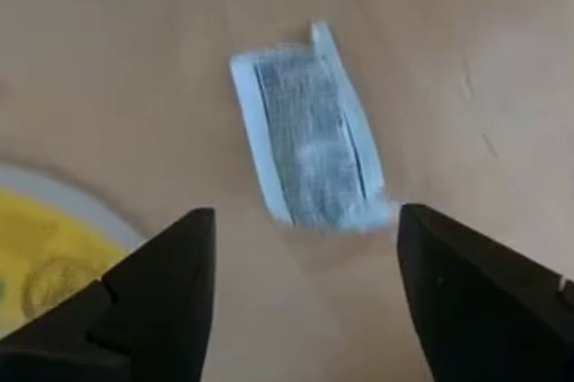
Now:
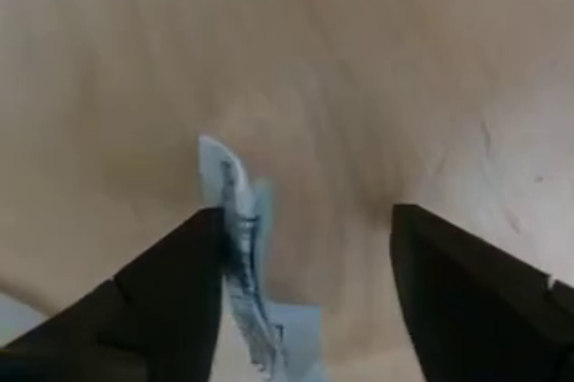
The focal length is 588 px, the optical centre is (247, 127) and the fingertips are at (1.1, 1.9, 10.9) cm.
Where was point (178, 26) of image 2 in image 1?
out of view
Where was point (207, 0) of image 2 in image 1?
out of view
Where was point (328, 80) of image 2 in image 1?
[350, 15]
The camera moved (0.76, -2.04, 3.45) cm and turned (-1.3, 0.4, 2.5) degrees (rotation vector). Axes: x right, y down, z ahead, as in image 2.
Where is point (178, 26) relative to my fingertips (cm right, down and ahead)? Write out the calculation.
Match in image 1: out of view, so can't triangulate
Depth by eye ≈ 9.3 cm
Right of the camera = (x - centre x) * depth / focal length = (178 - 247) * 9.3 / 588 = -1.1 cm
Down from the camera = (y - centre y) * depth / focal length = (26 - 127) * 9.3 / 588 = -1.6 cm
Offset = (right, down, depth) - fingertips = (-1.1, -1.6, 9.3) - (1.1, 1.9, 10.9) = (-2.2, -3.5, -1.6) cm
If I closed now, would that point be between the fingertips? no
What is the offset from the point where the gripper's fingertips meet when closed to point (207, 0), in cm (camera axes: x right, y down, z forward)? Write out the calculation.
Match in image 1: out of view, so can't triangulate
Depth by eye ≈ 9.1 cm
Right of the camera = (x - centre x) * depth / focal length = (207 - 247) * 9.1 / 588 = -0.6 cm
Down from the camera = (y - centre y) * depth / focal length = (0 - 127) * 9.1 / 588 = -2.0 cm
Offset = (right, down, depth) - fingertips = (-0.6, -2.0, 9.1) - (1.1, 1.9, 10.9) = (-1.7, -3.9, -1.8) cm
If I closed now, would that point be between the fingertips? no
